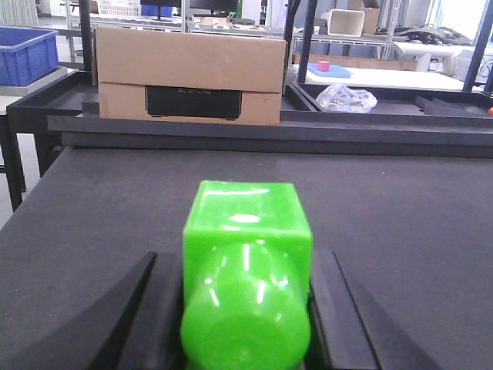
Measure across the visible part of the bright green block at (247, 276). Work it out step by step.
True size ≈ 2.9 cm
Endpoints: (184, 274), (308, 278)
Apparent size = √((308 − 184)² + (278 − 274)²) = 124 px
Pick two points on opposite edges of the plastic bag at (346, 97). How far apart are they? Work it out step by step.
True size ≈ 24.8 cm
Endpoints: (318, 96), (376, 100)
Apparent size = √((376 − 318)² + (100 − 96)²) = 58 px
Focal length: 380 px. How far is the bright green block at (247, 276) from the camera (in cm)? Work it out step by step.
Distance from the camera = focal length × true size ÷ apparent size = 380 × 2.9 ÷ 124 = 8.9 cm
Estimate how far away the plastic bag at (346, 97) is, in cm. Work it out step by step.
Distance from the camera = focal length × true size ÷ apparent size = 380 × 24.8 ÷ 58 = 162.5 cm
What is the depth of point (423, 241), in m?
0.682
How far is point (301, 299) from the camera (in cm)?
8.2
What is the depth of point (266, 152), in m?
0.991
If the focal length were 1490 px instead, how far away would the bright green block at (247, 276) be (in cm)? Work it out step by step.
Distance from the camera = focal length × true size ÷ apparent size = 1490 × 2.9 ÷ 124 = 34.8 cm
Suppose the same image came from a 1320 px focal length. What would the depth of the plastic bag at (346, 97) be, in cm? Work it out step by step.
Distance from the camera = focal length × true size ÷ apparent size = 1320 × 24.8 ÷ 58 = 564.4 cm
